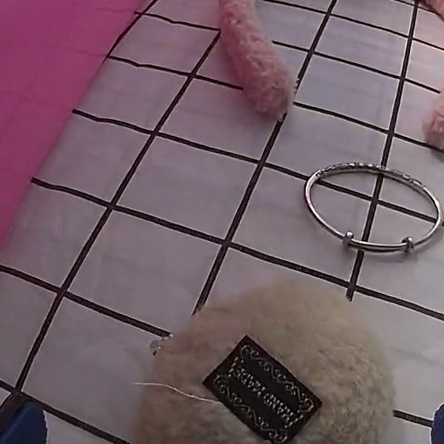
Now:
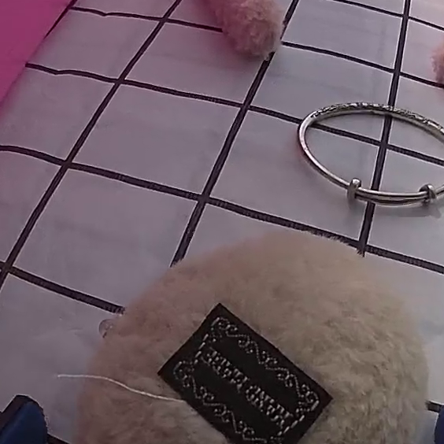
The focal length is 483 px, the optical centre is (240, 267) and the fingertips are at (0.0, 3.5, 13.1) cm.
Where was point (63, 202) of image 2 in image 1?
[108, 239]
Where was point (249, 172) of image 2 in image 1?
[263, 221]
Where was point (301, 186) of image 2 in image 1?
[305, 235]
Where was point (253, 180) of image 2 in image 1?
[266, 228]
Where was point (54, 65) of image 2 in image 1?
[96, 113]
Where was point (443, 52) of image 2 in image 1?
[431, 119]
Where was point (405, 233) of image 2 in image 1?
[387, 276]
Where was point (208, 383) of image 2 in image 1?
[237, 391]
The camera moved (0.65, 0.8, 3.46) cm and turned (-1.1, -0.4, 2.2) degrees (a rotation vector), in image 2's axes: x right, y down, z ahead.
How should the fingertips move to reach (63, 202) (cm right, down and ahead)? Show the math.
In image 1: (108, 239)
Lens distortion: too large to triangulate
Estimated depth ≈ 14.0 cm
Right of the camera ≈ -5.4 cm
Down from the camera ≈ -2.0 cm
Offset = (right, down, depth) - fingertips = (-5.4, -2.0, 14.0) - (0.0, 3.5, 13.1) = (-5.4, -5.5, 0.9) cm
Between the fingers? no
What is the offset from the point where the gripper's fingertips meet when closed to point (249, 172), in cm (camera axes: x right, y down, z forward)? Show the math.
In image 1: (263, 221)
Lens distortion: small
Without the rotation = (263, 221) rotated by (1.1, 0.4, -2.2) degrees = (264, 211)
Shift in y = 211 - 172 = 39 px
Pixels from centre = 211 - 267 = -56 px
Depth = (focal length * move down - pixels from centre * move ahead) / shift = (483 * 0.8 - (-56) * 3.46) / 39 = (386.4 - (-193.76)) / 39 = 580.16 / 39 = 14.9 cm
Right of the camera = (x - centre x) * depth / focal length = (249 - 240) * 14.9 / 483 = 0.3 cm
Down from the camera = (y - centre y) * depth / focal length = (172 - 267) * 14.9 / 483 = -2.9 cm
Offset = (right, down, depth) - fingertips = (0.3, -2.9, 14.9) - (0.0, 3.5, 13.1) = (0.3, -6.4, 1.8) cm
Between the fingers? no
